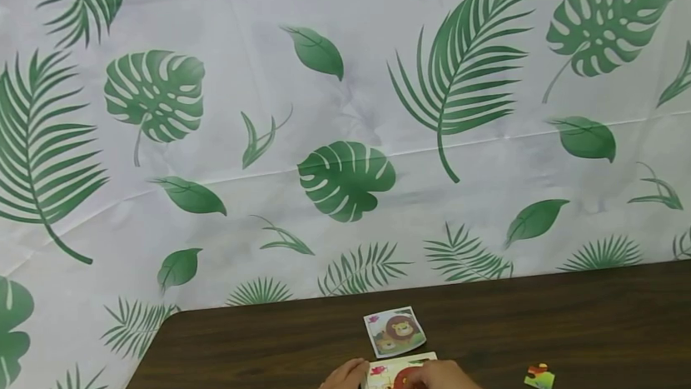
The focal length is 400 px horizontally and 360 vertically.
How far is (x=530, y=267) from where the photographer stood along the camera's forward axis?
0.676 m

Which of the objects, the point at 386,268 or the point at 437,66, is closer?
the point at 437,66

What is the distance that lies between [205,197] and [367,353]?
14.01 inches

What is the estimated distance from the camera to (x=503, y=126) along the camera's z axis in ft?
1.886

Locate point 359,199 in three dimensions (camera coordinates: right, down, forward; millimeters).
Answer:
(23, 10, 627)

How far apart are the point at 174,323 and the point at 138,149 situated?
1.118 feet

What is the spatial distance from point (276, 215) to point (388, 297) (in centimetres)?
24.9

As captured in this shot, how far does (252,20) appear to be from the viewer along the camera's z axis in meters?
0.509

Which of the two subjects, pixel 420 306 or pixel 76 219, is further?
pixel 420 306

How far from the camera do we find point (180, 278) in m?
0.688

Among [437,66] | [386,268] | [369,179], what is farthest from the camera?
[386,268]

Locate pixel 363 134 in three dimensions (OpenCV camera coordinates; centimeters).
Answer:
(2.6, -9.7, 58.1)

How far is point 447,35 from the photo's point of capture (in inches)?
20.33

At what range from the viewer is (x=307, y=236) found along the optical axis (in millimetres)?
658

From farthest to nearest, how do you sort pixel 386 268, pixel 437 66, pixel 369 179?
pixel 386 268 > pixel 369 179 > pixel 437 66

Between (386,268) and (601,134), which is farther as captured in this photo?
(386,268)

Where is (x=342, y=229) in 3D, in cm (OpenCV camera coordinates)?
(-0.6, 6.4, 65.4)

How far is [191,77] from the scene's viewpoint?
54.2 cm

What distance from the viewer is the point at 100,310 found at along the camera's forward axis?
57.8 cm

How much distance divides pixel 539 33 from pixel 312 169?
0.366 metres

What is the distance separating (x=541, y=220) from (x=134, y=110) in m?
0.642

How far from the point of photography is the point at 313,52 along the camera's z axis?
0.527 meters

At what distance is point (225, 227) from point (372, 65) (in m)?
0.359
